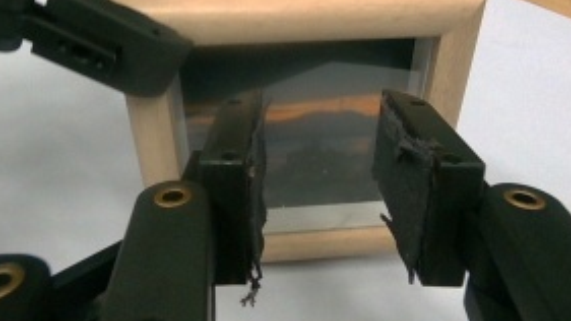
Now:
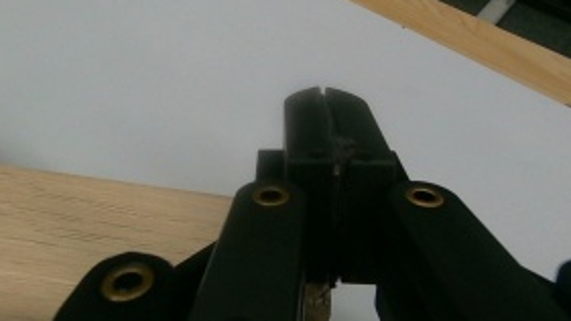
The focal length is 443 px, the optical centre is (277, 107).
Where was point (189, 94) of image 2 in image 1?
hidden
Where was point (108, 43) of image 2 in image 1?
hidden
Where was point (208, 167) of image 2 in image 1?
hidden
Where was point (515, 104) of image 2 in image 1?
out of view
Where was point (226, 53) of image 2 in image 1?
hidden
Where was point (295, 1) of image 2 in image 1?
out of view
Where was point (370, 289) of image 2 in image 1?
hidden
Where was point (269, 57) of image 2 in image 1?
hidden
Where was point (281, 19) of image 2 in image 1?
out of view
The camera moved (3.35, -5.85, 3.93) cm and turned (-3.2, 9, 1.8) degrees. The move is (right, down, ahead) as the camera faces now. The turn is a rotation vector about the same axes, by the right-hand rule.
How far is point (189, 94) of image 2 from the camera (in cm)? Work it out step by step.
In image 1: hidden, so can't triangulate
Estimated depth ≈ 28.4 cm
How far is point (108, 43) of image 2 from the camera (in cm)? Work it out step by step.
In image 1: hidden, so can't triangulate
Estimated depth ≈ 30.9 cm
